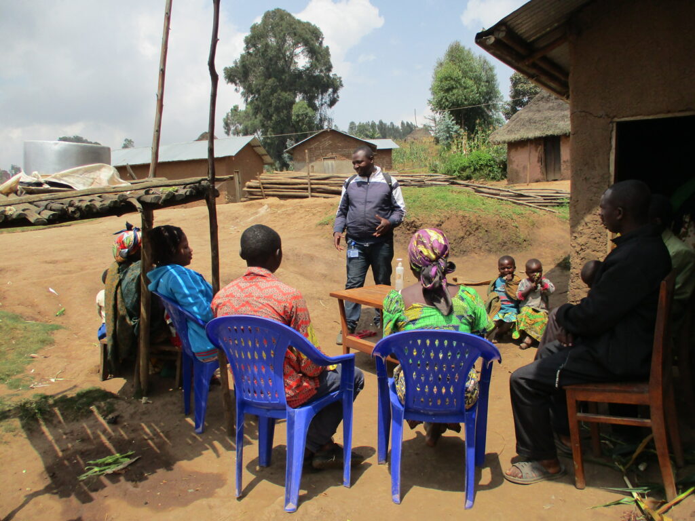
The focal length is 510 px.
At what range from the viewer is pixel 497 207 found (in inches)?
444

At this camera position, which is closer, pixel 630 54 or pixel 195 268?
pixel 630 54

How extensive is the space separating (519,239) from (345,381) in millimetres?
8240

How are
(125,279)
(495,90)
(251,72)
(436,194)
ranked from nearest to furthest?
(125,279)
(436,194)
(495,90)
(251,72)

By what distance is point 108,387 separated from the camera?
160 inches

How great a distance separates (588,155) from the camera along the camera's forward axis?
4652 mm

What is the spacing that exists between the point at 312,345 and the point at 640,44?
3.84 m

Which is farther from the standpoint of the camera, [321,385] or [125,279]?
[125,279]

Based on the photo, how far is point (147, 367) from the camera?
391 cm

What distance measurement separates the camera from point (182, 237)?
3795 mm

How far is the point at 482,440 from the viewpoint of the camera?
9.37 feet

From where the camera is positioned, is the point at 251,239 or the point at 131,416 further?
the point at 131,416

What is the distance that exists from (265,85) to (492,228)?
112 ft

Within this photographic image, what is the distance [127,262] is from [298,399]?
2190 mm

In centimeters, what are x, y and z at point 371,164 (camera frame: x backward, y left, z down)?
(-519, -24, -97)

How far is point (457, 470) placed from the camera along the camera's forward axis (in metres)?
2.91

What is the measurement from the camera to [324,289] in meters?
7.29

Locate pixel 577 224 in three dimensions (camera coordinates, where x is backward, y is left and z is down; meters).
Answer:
(-4.87, -2.19, -0.35)

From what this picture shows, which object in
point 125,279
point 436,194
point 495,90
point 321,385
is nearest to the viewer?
point 321,385

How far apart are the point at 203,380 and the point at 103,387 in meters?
1.21

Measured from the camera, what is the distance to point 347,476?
2734 mm

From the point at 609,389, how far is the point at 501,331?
9.15 feet

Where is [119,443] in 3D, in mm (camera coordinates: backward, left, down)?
(-3328, 1486, 1190)
